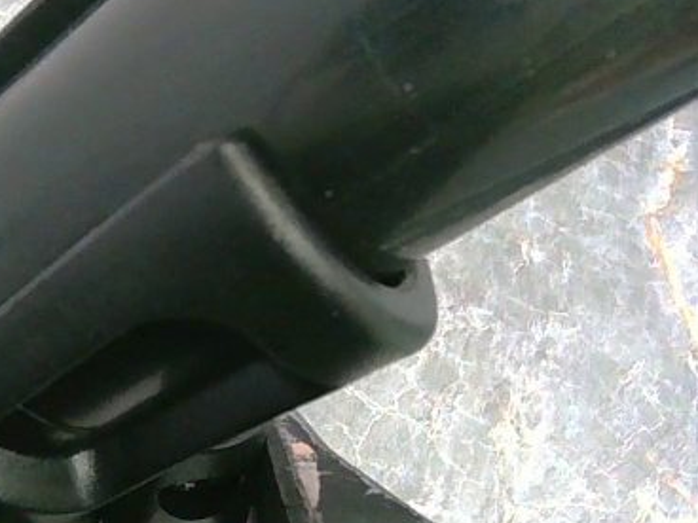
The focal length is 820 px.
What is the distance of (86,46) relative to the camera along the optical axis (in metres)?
0.059

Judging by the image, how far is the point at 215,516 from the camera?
8.6 centimetres

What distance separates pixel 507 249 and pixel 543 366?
53mm

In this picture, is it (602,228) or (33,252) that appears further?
(602,228)

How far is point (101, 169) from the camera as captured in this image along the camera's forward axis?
5.6 centimetres

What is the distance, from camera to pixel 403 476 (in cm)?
29.4

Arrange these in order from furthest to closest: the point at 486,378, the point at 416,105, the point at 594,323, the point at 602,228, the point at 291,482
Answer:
the point at 602,228
the point at 594,323
the point at 486,378
the point at 291,482
the point at 416,105

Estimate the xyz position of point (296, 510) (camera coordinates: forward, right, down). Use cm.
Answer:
(8.9, -0.6, 2.7)

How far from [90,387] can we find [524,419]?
0.910ft

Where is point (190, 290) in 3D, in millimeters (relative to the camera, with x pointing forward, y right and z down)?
(56, -11, 2)

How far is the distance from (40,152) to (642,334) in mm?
340

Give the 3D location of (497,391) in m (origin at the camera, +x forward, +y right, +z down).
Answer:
(0.326, 0.055, 0.050)

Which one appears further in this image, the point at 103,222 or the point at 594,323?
the point at 594,323

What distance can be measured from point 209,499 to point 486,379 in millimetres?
246

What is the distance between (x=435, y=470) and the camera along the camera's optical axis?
30.0 centimetres

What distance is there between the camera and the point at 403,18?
5.1cm

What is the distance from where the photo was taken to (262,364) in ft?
0.203

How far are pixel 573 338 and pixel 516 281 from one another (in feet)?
0.103

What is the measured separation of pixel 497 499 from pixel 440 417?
1.34 inches

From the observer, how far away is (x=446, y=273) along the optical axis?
34.6cm

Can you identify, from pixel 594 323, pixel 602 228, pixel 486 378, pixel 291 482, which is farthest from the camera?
pixel 602 228

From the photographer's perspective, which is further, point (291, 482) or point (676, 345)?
point (676, 345)

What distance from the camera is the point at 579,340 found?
352mm
